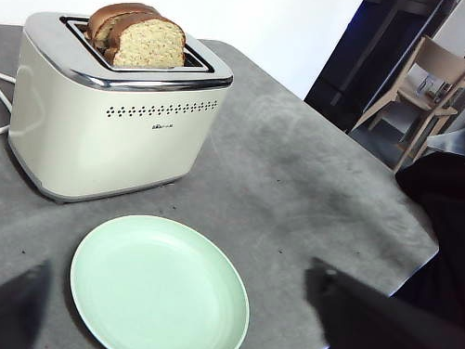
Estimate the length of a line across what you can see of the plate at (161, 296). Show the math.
Actual size ≈ 20.0 cm
Opposite edges: (75, 253), (243, 337)
Size in the image = √((243 - 75)² + (337 - 253)²) = 188 px
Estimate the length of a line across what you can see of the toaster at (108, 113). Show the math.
Actual size ≈ 24.5 cm
Opposite edges: (13, 100), (209, 128)
Size in the image = √((209 - 13)² + (128 - 100)²) = 198 px
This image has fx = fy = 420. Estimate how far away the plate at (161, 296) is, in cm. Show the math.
Depth = focal length · actual size / size in the image = 420 · 20.0 / 188 = 44.7 cm
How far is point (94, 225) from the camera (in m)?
0.52
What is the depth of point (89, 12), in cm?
92.0
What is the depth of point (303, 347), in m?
0.49
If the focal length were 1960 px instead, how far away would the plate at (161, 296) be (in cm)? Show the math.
Depth = focal length · actual size / size in the image = 1960 · 20.0 / 188 = 208.5 cm
